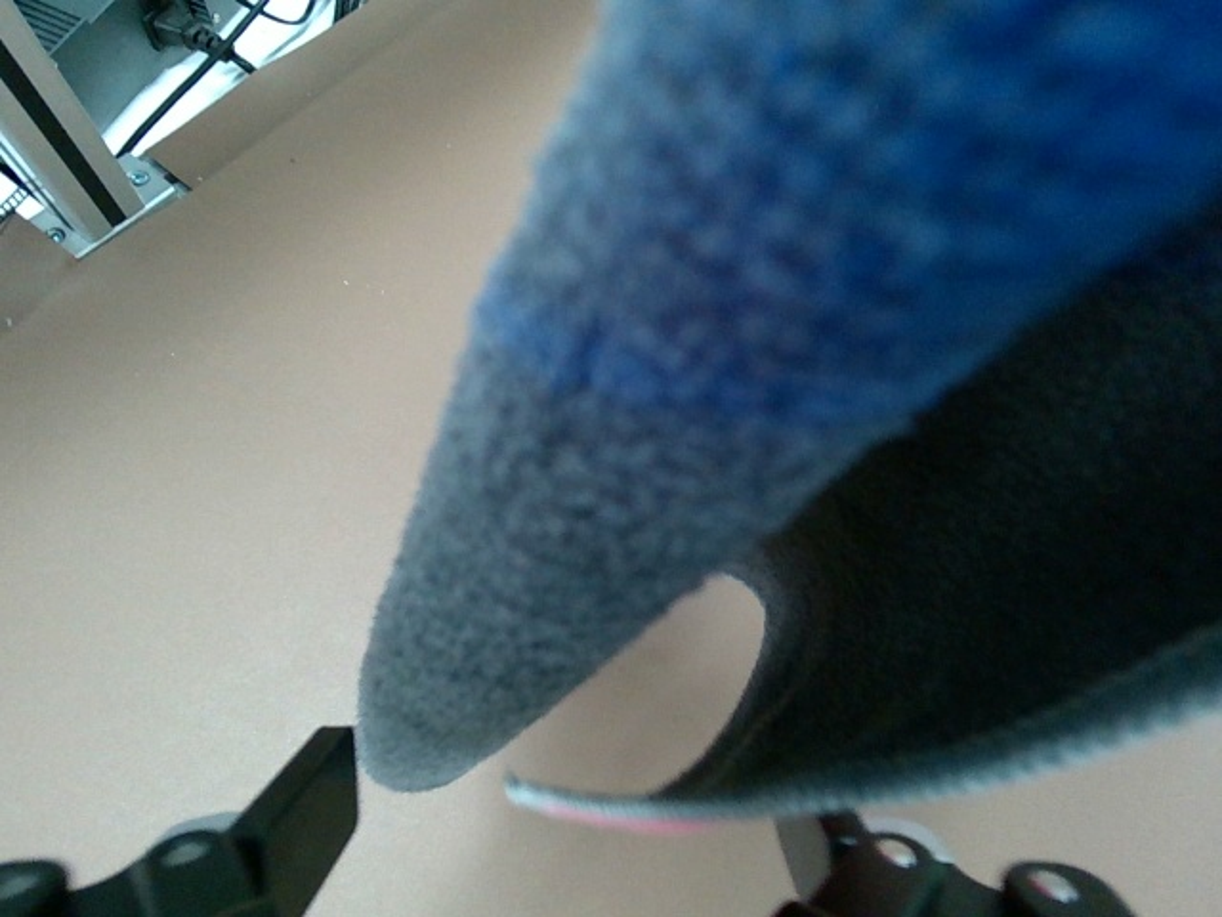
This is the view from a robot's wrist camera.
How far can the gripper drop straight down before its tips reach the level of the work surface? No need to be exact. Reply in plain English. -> I'd estimate 0.24 m.
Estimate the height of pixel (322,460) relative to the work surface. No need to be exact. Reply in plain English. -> It's 0.00 m up.
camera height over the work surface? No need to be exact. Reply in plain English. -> It's 0.42 m up.
